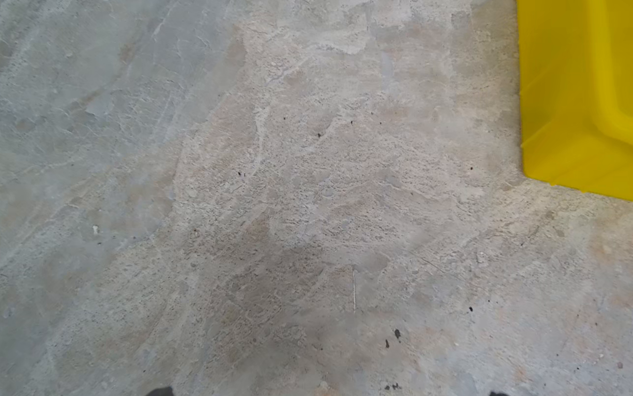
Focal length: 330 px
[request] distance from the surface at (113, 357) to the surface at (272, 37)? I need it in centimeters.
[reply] 21.5 cm
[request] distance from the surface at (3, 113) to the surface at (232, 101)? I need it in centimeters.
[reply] 13.7 cm
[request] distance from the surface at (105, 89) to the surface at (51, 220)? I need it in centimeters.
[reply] 8.4 cm
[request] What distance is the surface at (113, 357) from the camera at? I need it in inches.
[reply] 6.9 in
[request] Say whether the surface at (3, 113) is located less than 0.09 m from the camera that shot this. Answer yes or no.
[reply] no
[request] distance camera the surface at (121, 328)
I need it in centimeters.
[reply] 18.1 cm
